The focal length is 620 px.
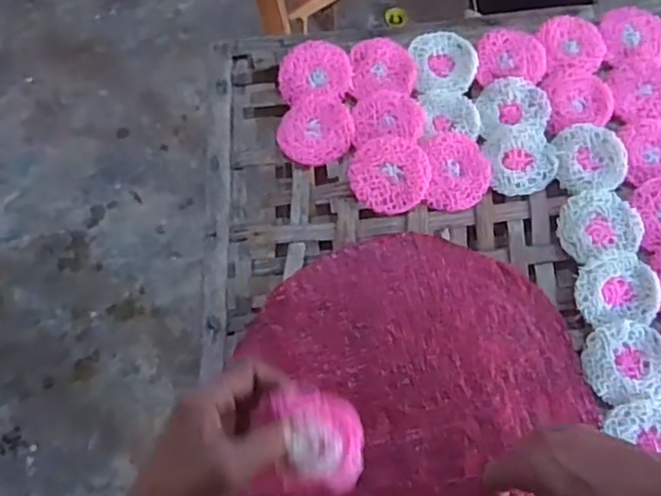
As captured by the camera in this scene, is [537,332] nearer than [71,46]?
Yes

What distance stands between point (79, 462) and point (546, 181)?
4.228 ft

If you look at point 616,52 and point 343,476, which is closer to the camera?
point 343,476

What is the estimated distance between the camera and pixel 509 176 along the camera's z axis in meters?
0.597

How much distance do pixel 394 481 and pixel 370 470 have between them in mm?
22

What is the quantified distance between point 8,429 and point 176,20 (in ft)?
3.797

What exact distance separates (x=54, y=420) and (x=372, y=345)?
119.5 cm

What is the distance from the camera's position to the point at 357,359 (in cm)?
54.4

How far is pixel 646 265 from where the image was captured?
1.785 ft

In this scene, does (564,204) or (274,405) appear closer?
(274,405)

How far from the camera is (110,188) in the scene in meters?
1.619

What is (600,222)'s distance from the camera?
566mm

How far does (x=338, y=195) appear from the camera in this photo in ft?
2.014

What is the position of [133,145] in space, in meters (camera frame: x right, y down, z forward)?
(-0.513, -0.270, 1.709)

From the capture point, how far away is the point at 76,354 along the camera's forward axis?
1522 millimetres

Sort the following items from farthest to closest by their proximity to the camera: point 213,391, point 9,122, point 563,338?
point 9,122, point 563,338, point 213,391

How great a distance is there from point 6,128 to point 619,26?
1.644 metres

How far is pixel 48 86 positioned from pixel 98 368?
0.834m

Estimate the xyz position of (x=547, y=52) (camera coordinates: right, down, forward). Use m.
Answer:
(0.232, -0.209, 0.648)

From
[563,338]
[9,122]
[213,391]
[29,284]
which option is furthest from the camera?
[9,122]

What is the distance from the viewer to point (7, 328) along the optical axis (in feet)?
5.079

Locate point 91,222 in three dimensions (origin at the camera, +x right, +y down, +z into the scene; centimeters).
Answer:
(-60.2, -6.3, 165.4)

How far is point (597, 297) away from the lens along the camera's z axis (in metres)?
0.540
